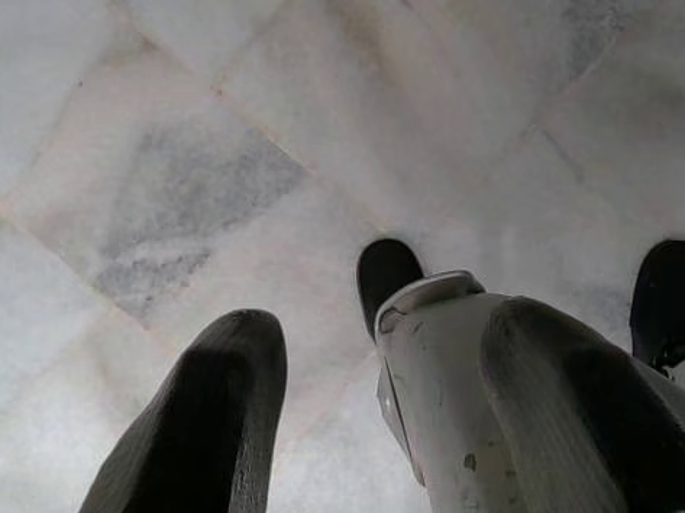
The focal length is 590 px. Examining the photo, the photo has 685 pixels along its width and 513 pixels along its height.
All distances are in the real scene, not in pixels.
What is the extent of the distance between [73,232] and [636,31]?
651 mm

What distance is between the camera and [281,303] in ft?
2.143

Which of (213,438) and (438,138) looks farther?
(438,138)

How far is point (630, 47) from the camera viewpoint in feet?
2.084

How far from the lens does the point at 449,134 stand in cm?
64.3

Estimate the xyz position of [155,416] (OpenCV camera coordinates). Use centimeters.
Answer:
(-2.1, 1.8, 6.7)

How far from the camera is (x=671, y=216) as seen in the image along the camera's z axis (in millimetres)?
634

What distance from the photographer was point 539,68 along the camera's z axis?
63.9 cm

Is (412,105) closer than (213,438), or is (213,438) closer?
(213,438)

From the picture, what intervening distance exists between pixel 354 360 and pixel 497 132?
292 millimetres

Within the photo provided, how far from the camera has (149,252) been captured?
660mm

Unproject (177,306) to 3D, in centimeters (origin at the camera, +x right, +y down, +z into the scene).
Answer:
(-18.5, 5.7, 65.9)

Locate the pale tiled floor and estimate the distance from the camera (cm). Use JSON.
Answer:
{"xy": [93, 157], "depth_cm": 66.2}

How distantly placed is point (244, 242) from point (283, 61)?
0.201 m

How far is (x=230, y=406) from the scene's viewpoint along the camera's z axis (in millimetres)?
68

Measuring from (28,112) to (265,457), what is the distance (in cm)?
70.1

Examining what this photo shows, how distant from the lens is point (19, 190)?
0.667 meters
